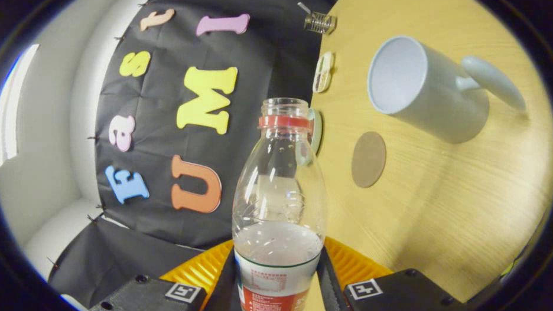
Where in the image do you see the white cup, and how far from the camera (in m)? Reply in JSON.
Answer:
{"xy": [426, 88], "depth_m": 0.085}

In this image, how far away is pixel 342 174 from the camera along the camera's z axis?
1.165 feet

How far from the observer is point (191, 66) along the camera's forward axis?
0.795m

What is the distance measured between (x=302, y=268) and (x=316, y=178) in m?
0.064

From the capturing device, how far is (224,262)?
99 mm

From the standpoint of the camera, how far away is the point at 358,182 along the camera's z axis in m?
0.287

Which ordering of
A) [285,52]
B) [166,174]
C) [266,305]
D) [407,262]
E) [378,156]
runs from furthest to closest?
[166,174], [285,52], [378,156], [407,262], [266,305]

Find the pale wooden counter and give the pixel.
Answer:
(458, 203)

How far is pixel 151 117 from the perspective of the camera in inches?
33.63

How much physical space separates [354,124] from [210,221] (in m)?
0.891

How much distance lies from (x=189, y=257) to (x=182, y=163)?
583 mm

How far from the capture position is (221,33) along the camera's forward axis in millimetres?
751

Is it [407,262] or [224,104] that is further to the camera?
[224,104]

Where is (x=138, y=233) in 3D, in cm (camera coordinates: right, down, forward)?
(-85.5, 54.5, 87.5)

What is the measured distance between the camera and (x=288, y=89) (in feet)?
2.575

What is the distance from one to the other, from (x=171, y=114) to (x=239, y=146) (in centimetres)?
40.8

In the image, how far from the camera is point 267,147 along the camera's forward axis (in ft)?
0.350

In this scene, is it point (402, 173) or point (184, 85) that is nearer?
point (402, 173)

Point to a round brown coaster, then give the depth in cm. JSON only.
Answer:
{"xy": [368, 159], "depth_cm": 27.3}

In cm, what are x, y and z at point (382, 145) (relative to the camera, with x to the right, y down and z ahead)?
(14.8, -1.8, 24.2)
